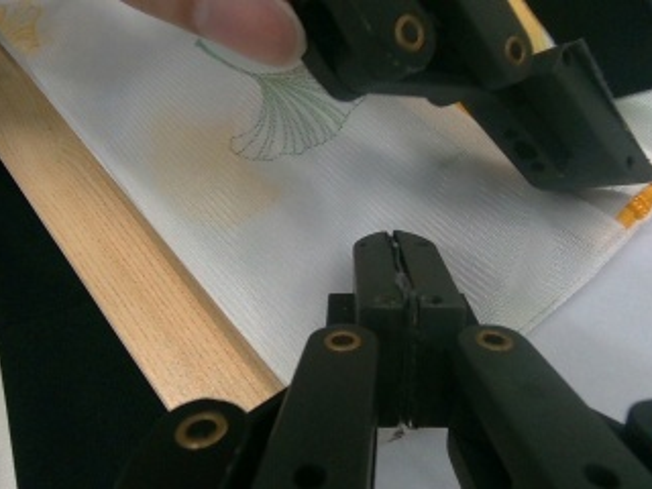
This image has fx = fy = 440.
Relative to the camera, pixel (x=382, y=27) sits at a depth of 7 centimeters.
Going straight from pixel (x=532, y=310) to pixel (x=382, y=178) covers 5 centimeters.
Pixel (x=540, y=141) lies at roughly 10 centimeters from the camera.
